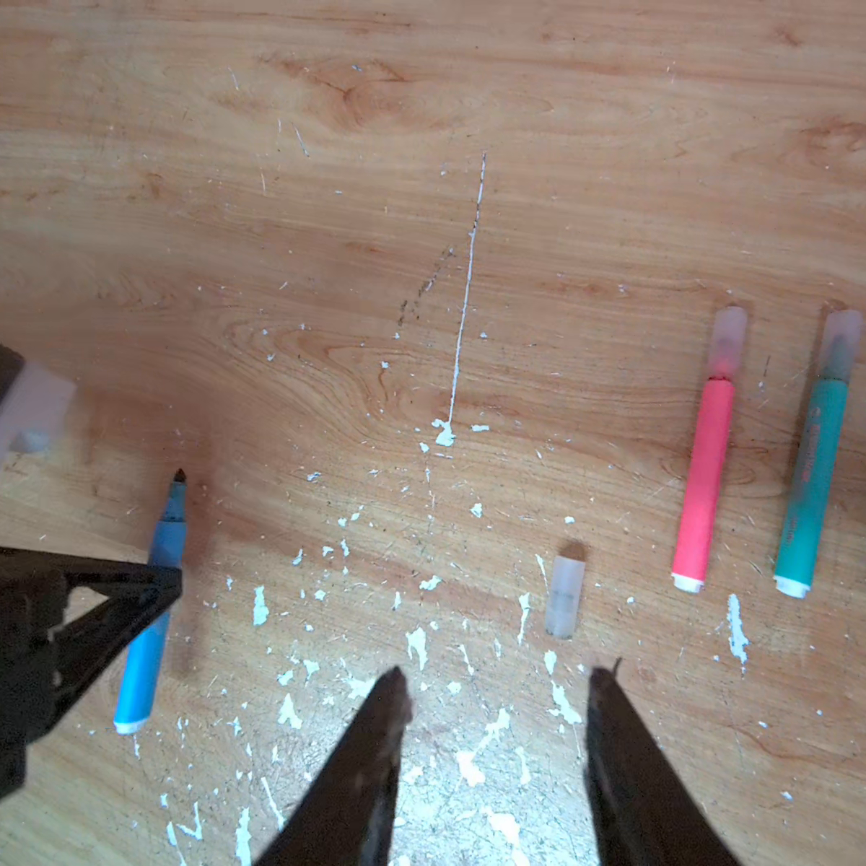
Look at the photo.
After mirroring the image top-to-bottom, is the blue pen at pixel (x=802, y=527) on the right or left side?
right
Suppose you stand behind the camera facing the same way. Which shoulder, left or right, is the blue pen at pixel (x=802, y=527) farther from?
left
If you push the red-pink pen at pixel (x=729, y=322) toward the centre of the photo, on which side of it are you, right or left?
right
If this photo were flipped upside down, would the red-pink pen at pixel (x=729, y=322) appear above the blue pen at pixel (x=802, y=527)?
no
